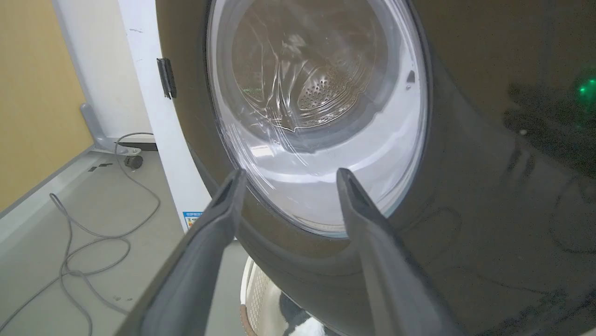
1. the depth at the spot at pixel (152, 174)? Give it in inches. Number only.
36.1
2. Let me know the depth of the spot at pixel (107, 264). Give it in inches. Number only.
23.2
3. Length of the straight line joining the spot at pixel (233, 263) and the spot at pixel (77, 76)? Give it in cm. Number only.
91.5
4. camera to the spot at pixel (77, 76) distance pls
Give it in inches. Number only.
32.6
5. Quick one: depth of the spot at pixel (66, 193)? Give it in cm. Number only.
81.2
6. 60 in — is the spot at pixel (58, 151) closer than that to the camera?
Yes
